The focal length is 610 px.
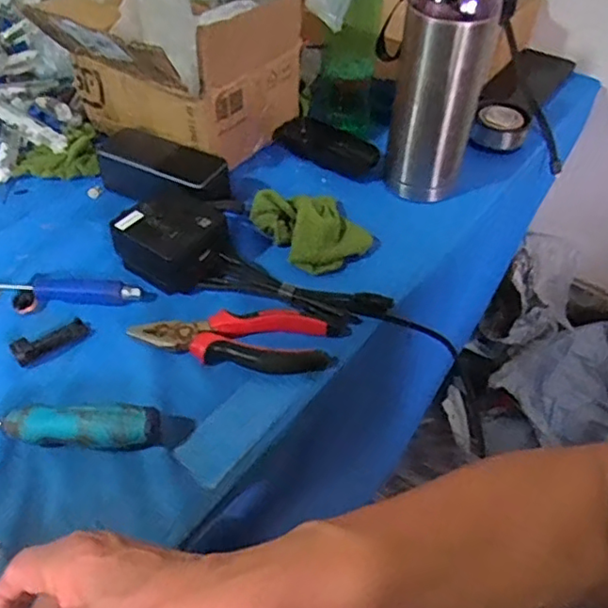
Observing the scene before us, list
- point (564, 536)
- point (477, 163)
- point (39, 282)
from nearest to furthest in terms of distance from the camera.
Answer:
1. point (564, 536)
2. point (39, 282)
3. point (477, 163)

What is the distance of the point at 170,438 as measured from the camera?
43.1cm

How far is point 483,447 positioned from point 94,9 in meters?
0.846

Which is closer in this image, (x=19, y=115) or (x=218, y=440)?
(x=218, y=440)

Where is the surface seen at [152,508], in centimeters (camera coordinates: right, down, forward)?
(-10.0, 13.5, 40.2)

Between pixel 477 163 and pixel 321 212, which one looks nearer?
pixel 321 212

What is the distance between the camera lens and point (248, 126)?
2.123 feet

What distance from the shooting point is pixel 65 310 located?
0.510 m

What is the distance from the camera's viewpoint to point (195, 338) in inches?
18.81

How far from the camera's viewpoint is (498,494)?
32.0cm

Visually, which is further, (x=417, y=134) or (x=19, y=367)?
(x=417, y=134)

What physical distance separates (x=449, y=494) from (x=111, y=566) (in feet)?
0.567

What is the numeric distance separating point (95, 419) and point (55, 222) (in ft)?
0.874

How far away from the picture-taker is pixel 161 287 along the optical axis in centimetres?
53.1

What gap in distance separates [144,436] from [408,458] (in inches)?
29.02

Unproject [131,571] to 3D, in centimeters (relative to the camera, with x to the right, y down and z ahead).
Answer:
(-8.2, 12.8, 29.0)

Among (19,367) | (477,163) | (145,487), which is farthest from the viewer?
(477,163)

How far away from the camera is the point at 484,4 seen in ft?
1.665

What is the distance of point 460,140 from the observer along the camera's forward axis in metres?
0.601

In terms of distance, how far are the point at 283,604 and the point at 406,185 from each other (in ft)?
1.440

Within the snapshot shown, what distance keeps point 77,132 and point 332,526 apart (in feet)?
1.804

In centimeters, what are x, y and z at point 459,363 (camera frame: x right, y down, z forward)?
(26.0, 10.0, 101.5)

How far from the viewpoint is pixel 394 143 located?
2.071 feet
